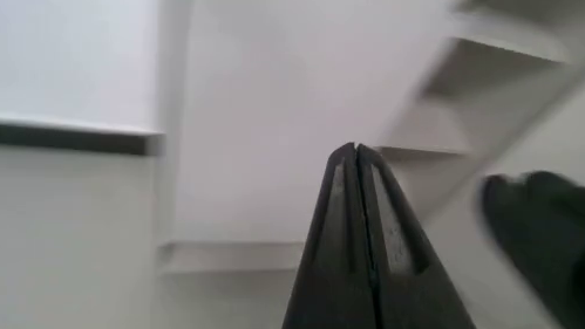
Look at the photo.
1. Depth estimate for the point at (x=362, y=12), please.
Approx. 23.9 cm
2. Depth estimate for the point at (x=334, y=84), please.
Approx. 27.9 cm
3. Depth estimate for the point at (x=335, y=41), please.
Approx. 25.2 cm
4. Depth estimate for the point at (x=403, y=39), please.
Approx. 25.9 cm
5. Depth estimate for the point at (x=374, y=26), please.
Approx. 24.8 cm
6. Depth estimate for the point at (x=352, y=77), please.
Approx. 27.7 cm
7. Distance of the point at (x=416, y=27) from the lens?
Approx. 25.3 cm
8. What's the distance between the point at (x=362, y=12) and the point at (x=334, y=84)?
Approx. 5.6 cm
